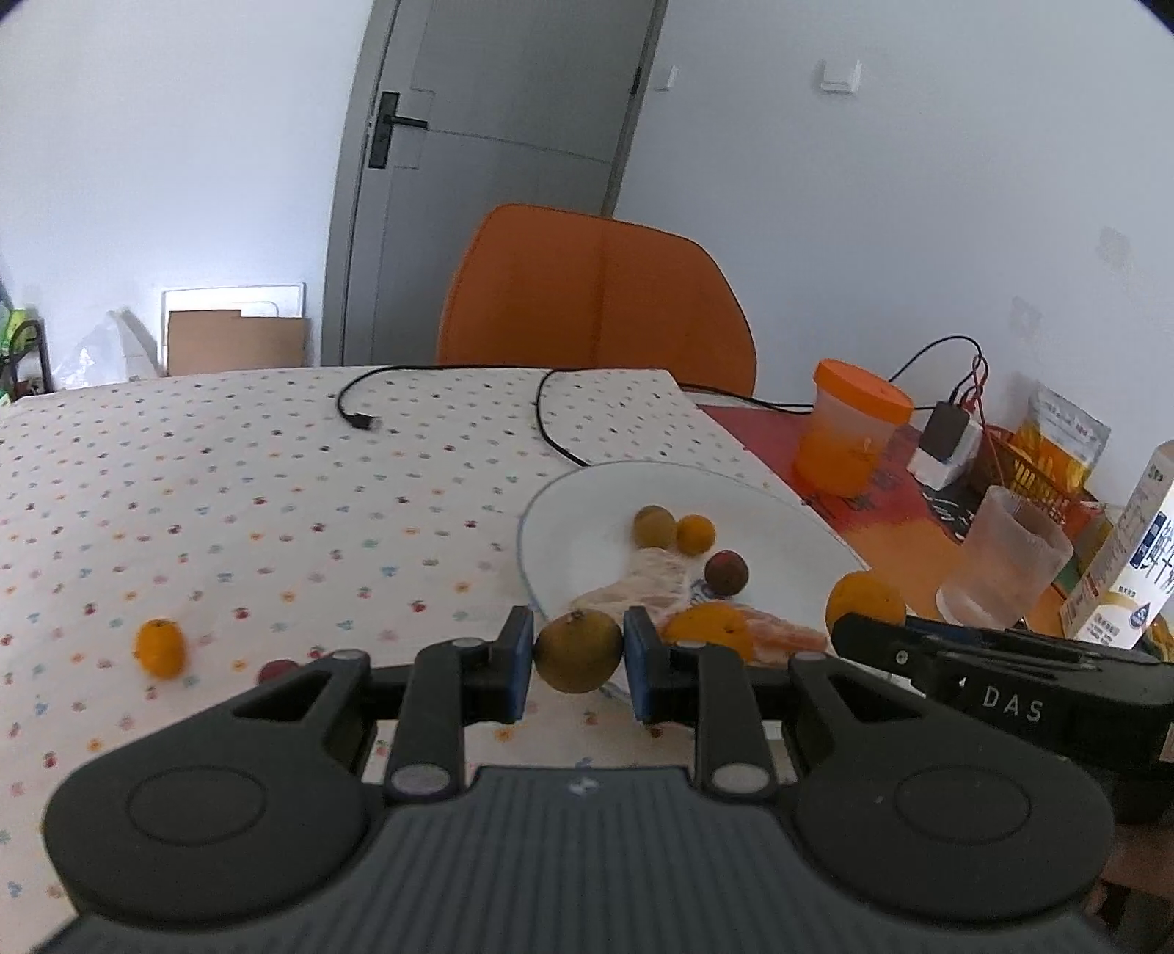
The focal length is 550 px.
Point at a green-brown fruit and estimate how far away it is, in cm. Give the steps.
Position in the image: (654, 525)
Edges: (631, 525), (676, 530)
Span in pixels = sqrt((676 - 631)**2 + (530 - 525)**2) = 45 px
Actual span ~ 2.6 cm
Distance from the camera = focal length * actual span / span in pixels = 550 * 2.6 / 45 = 31.8 cm
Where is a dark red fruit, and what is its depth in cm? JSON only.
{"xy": [727, 573], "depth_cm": 29.3}
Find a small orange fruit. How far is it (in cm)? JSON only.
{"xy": [694, 534], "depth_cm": 31.8}
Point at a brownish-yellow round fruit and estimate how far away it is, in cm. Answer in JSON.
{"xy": [578, 650], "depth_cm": 13.2}
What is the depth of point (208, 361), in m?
1.275
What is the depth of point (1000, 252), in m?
0.616
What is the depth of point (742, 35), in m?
1.003
